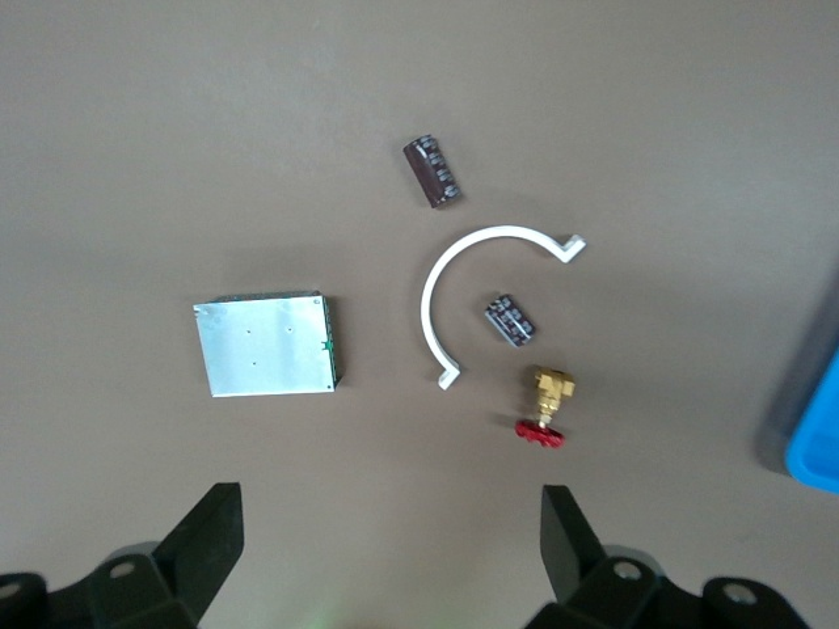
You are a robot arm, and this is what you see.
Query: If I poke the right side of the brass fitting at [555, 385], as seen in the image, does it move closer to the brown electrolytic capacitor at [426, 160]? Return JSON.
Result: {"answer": "yes"}
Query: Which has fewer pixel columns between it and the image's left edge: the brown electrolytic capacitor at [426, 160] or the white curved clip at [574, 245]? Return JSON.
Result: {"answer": "the brown electrolytic capacitor"}
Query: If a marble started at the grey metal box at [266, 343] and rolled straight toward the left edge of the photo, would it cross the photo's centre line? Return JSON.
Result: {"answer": "no"}
